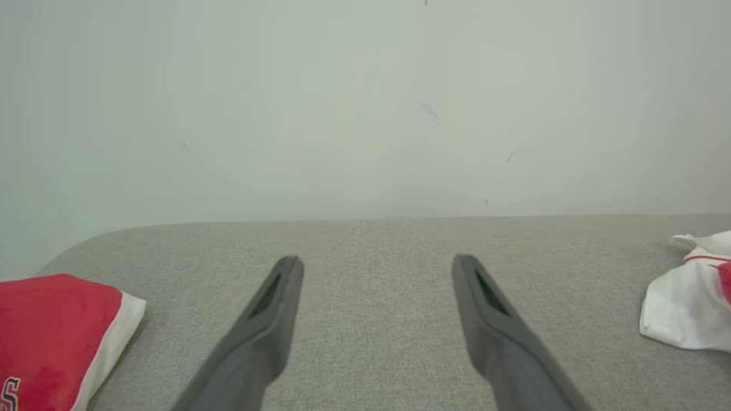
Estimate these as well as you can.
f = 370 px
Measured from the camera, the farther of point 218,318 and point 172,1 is point 172,1.
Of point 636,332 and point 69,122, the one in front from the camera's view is point 636,332.
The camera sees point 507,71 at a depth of 65 cm.
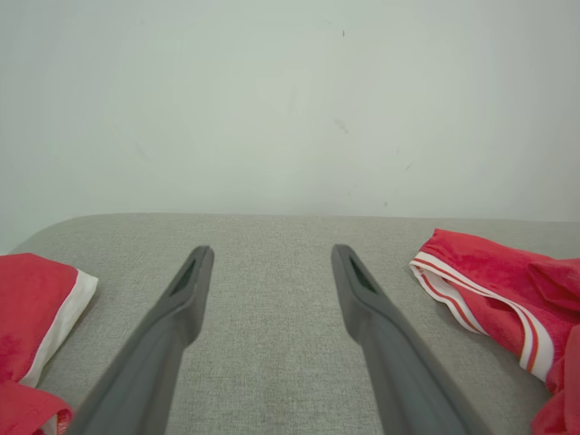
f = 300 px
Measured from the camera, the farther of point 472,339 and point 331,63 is point 331,63.
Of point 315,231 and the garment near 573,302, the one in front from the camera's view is the garment near 573,302.
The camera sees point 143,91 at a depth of 57 cm.
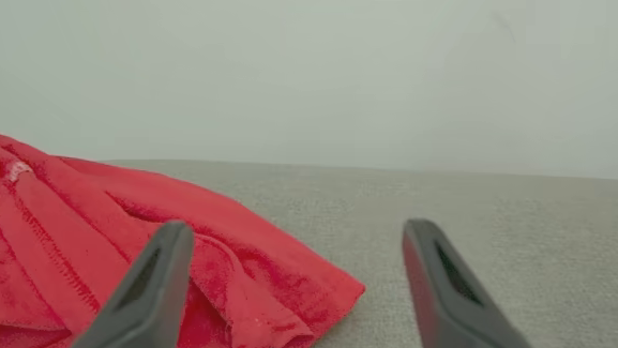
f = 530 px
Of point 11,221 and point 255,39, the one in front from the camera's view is point 11,221.
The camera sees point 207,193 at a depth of 29 cm.
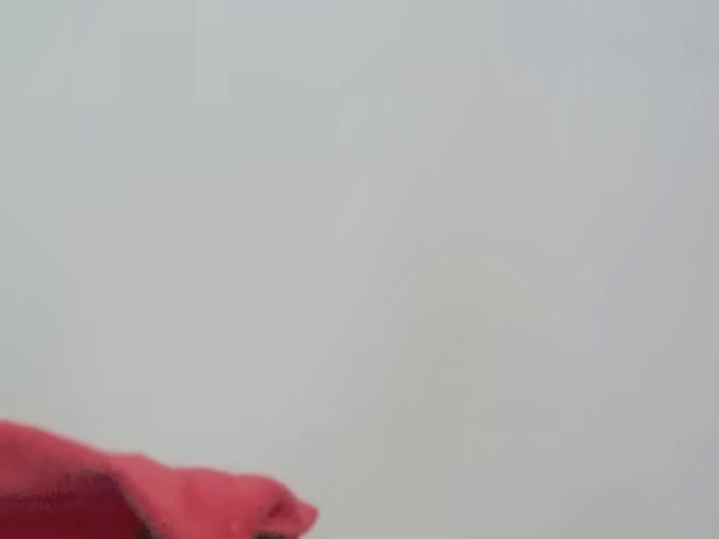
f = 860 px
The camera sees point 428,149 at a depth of 62 cm.
